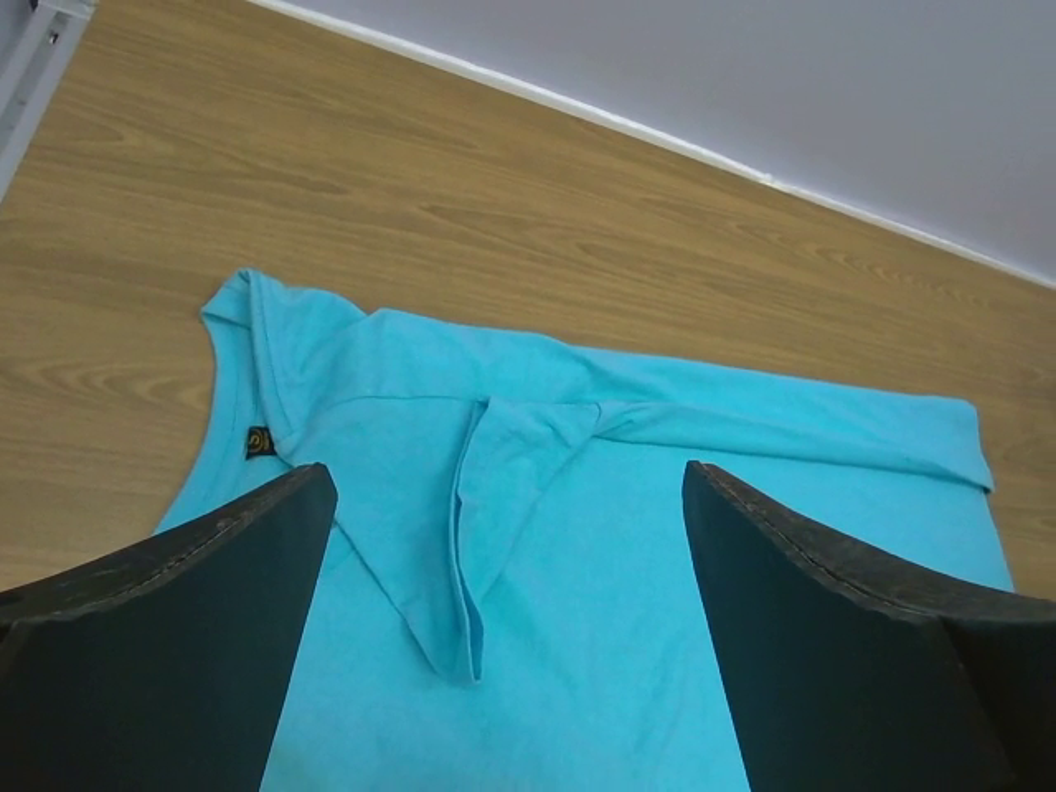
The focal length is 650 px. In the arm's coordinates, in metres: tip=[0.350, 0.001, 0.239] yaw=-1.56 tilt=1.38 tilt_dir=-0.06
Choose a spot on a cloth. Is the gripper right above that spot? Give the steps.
Cloth: at (507, 627)
Spot straight below the gripper: (369, 620)
Error right in the image ≈ 0.076 m
Error up in the image ≈ 0.001 m
Image right, in the arm's axes = (cos(yaw), sin(yaw)) = (cos(-1.56), sin(-1.56)) = (0.011, -1.000)
Image up, in the arm's axes = (-sin(yaw), cos(yaw)) = (1.000, 0.011)
Move = error right × image right + error up × image up = 0.076 × (0.011, -1.000) + 0.001 × (1.000, 0.011) = (0.002, -0.076) m
Target = tip + move = (0.350, 0.001) + (0.002, -0.076) = (0.352, -0.075) m
Distance to move = √(0.002² + (-0.076)²) = 0.076 m
Lined up (within 0.02 m)? 0.076 ≥ 0.02, so no
